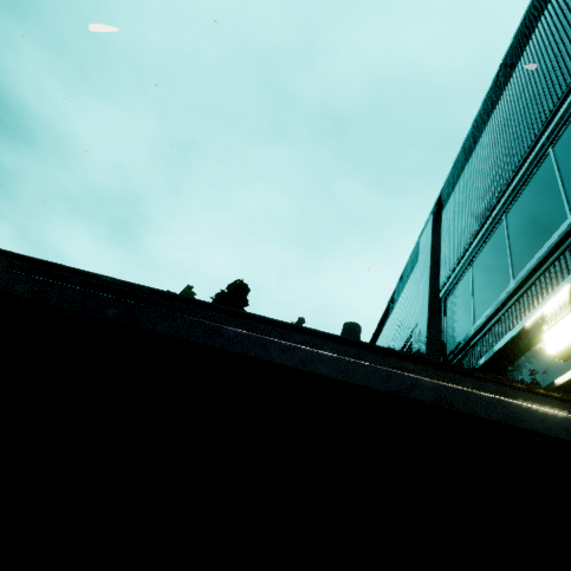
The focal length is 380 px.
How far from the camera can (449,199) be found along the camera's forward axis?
832 centimetres

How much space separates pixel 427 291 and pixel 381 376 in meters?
6.48

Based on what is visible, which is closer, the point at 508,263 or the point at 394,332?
the point at 508,263

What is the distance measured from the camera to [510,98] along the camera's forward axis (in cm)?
593

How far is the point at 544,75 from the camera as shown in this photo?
190 inches

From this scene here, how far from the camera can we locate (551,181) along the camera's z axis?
428cm

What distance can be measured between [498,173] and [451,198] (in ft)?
8.43

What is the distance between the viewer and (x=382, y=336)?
13.2 meters

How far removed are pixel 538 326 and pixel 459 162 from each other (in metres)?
5.27

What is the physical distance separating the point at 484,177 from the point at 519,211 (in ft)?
5.39

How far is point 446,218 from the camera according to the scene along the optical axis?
825 centimetres

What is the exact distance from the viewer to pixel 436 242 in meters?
8.19

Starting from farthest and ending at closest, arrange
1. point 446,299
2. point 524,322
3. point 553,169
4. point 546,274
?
point 446,299 > point 553,169 > point 546,274 > point 524,322

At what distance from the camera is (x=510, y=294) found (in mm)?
4427

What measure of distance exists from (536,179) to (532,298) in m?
1.82

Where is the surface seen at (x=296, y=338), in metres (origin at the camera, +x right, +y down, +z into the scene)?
(0.06, 0.25, 1.76)

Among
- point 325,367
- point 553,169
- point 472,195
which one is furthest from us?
point 472,195

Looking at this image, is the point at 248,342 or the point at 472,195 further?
the point at 472,195

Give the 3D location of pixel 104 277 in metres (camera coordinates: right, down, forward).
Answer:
(-0.85, -0.04, 1.86)

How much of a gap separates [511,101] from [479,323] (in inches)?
148

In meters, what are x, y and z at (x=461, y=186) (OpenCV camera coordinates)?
(3.73, -2.08, 7.61)

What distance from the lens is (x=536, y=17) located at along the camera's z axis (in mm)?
5384

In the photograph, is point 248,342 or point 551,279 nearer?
point 248,342
